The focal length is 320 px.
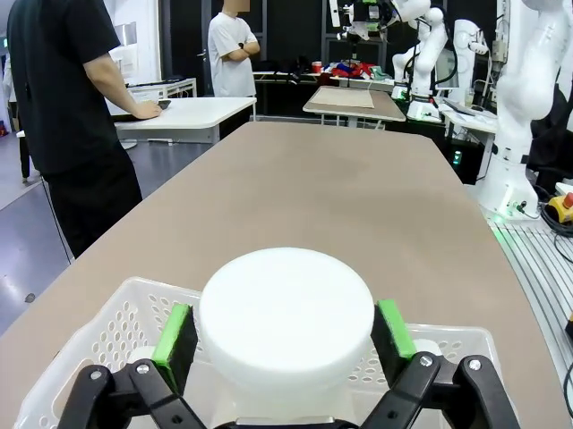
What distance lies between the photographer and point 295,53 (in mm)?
4345

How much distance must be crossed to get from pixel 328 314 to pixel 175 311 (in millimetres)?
64

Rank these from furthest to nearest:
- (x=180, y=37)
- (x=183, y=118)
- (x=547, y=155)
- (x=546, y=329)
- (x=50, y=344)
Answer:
(x=180, y=37) → (x=547, y=155) → (x=183, y=118) → (x=546, y=329) → (x=50, y=344)

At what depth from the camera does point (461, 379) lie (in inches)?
3.29

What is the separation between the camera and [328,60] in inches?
167.27

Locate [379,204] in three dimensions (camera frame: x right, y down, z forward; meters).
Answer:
(0.156, -0.026, 0.525)

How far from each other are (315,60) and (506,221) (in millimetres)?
4267

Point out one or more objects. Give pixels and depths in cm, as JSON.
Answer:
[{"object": "flask", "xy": [284, 327], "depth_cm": 9.7}]

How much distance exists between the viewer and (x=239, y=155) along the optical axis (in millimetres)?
742

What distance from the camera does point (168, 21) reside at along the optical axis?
4676 mm

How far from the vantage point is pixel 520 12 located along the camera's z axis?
9.027 feet

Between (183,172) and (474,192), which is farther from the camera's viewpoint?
(474,192)

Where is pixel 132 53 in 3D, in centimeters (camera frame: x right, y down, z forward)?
(-198.8, -218.1, 351.6)

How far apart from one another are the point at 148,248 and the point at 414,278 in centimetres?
34.2

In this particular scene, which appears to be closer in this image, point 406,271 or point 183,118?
point 406,271

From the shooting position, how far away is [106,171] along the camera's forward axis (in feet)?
3.22

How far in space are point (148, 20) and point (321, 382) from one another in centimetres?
625.8

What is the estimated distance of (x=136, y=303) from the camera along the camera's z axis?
0.24m
